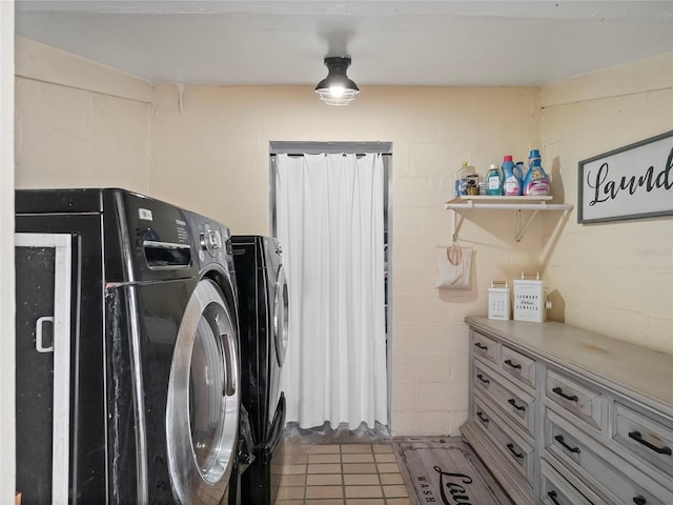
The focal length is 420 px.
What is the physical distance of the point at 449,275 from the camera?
2.67 m

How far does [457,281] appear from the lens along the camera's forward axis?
8.76 feet

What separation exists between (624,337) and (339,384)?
164 cm

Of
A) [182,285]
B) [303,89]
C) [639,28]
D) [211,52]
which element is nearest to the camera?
[182,285]

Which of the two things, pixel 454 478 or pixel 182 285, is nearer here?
pixel 182 285

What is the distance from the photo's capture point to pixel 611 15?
4.71 feet

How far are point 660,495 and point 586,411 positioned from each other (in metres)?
0.35

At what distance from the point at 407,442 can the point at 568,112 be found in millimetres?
2272

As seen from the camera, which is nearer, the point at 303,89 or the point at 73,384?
the point at 73,384

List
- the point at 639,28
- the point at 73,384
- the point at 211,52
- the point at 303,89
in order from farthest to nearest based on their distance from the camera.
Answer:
1. the point at 303,89
2. the point at 211,52
3. the point at 639,28
4. the point at 73,384

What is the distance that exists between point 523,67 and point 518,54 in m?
0.20

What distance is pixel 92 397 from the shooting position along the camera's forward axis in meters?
0.69

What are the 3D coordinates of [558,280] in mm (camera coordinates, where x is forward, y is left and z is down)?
(2568, -1376, 172)

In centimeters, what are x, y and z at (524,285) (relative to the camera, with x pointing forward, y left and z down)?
(255, -115, 20)

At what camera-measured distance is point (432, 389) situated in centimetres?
273

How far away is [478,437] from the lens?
8.09ft

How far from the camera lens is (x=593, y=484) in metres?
1.48

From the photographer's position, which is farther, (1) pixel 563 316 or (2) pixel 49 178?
(1) pixel 563 316

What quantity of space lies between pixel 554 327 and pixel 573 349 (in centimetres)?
57

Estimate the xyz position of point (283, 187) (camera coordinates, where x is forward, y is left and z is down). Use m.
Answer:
(2.75, 0.35, -0.43)

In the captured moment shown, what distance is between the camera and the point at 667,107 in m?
1.81

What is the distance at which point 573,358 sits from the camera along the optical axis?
5.44 ft

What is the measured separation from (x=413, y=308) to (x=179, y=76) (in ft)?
6.77
